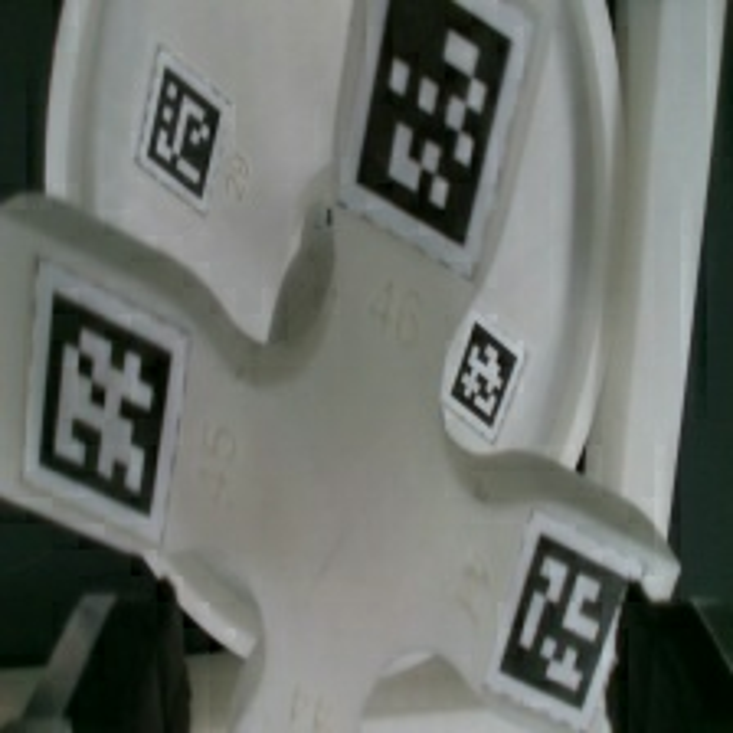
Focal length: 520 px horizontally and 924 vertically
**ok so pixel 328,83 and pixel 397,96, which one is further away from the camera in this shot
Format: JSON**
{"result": "pixel 328,83"}

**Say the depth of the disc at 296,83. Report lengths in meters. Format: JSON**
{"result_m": 0.183}

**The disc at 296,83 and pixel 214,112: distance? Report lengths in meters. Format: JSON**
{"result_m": 0.030}

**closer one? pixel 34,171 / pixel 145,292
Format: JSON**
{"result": "pixel 145,292"}

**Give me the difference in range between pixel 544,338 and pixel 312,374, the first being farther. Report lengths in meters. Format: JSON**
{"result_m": 0.116}

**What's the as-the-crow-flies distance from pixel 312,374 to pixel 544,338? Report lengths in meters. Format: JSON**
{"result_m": 0.141}

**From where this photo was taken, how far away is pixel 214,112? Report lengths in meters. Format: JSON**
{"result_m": 0.184}

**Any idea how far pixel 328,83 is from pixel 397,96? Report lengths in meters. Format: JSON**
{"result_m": 0.109}

